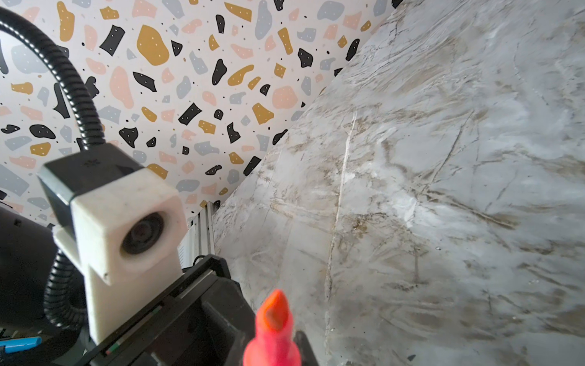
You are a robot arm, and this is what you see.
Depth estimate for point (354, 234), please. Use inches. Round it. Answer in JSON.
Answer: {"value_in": 12}
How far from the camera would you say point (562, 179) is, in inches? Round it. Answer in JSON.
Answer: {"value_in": 9}
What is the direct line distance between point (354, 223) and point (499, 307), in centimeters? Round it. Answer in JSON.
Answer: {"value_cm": 15}
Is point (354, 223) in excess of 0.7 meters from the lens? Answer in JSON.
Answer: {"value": false}
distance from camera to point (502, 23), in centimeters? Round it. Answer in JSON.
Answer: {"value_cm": 35}
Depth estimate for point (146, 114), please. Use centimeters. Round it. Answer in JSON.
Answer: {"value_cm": 55}
